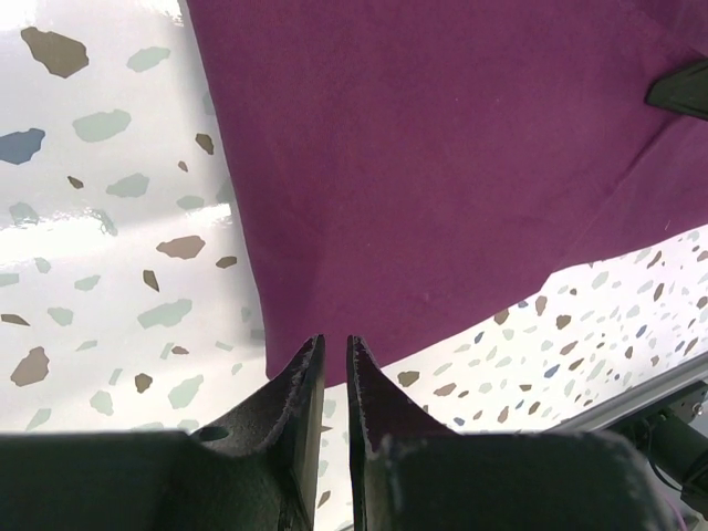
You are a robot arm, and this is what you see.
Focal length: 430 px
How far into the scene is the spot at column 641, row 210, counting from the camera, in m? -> about 0.306 m
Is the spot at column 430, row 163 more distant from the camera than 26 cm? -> no
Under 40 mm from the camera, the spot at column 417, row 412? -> no
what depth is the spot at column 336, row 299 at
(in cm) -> about 22.2 cm
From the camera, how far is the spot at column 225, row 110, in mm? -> about 172 mm
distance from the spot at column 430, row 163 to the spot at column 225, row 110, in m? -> about 0.095 m
